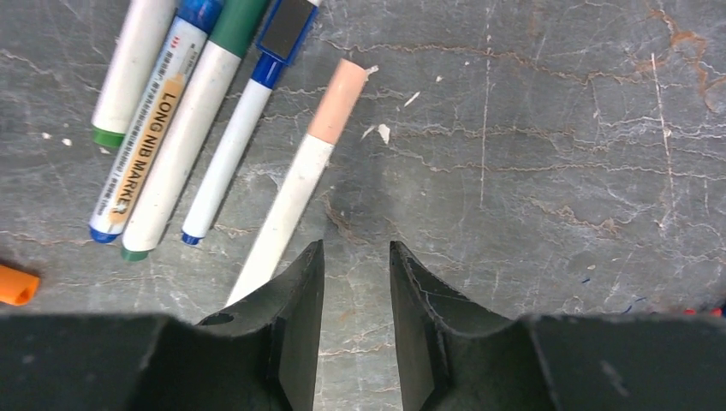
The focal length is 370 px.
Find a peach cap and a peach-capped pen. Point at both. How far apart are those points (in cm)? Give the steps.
Peach cap: at (339, 98), depth ≈ 14.1 cm
Peach-capped pen: at (296, 184), depth ≈ 14.7 cm
Offset across the image ≈ 3.7 cm
Depth offset = 14.7 - 14.1 = 0.6 cm
Total distance = √(offset across the image² + depth offset²) = √(3.7² + 0.6²) = 3.7 cm
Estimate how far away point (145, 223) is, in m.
0.14
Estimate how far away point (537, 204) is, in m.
0.17
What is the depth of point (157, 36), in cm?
12.9
